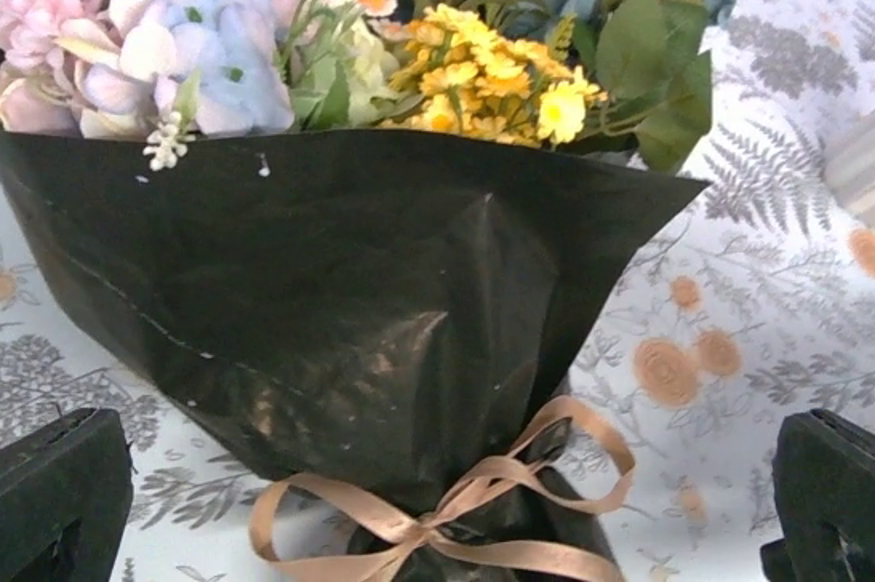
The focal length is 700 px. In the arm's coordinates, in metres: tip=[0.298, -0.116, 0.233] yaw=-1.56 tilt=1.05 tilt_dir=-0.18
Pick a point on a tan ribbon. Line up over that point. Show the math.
Tan ribbon: at (501, 474)
Where the gripper would land: (283, 578)
Offset right in the picture ~ 0.071 m
Offset up in the picture ~ 0.032 m
Picture right, in the arm's axes = (cos(yaw), sin(yaw)) = (cos(-1.56), sin(-1.56)) = (0.011, -1.000)
Picture up, in the arm's axes = (-sin(yaw), cos(yaw)) = (1.000, 0.011)
Move = offset right * picture right + offset up * picture up = 0.071 * (0.011, -1.000) + 0.032 * (1.000, 0.011) = (0.033, -0.071) m
Goal = tip + move = (0.298, -0.116) + (0.033, -0.071) = (0.331, -0.187) m
Distance to move = sqrt(0.033**2 + (-0.071)**2) = 0.078 m
Lined up before moving (within 0.02 m)? 0.078 >= 0.02, so no
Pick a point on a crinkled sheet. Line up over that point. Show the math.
Crinkled sheet: at (835, 302)
Where the gripper would land: (283, 578)
Offset right in the picture ~ 0.337 m
Offset up in the picture ~ 0.164 m
Picture right, in the arm's axes = (cos(yaw), sin(yaw)) = (cos(-1.56), sin(-1.56)) = (0.011, -1.000)
Picture up, in the arm's axes = (-sin(yaw), cos(yaw)) = (1.000, 0.011)
Move = offset right * picture right + offset up * picture up = 0.337 * (0.011, -1.000) + 0.164 * (1.000, 0.011) = (0.168, -0.335) m
Goal = tip + move = (0.298, -0.116) + (0.168, -0.335) = (0.466, -0.451) m
Distance to move = sqrt(0.168**2 + (-0.335)**2) = 0.375 m
Lined up before moving (within 0.02 m)? 0.375 >= 0.02, so no
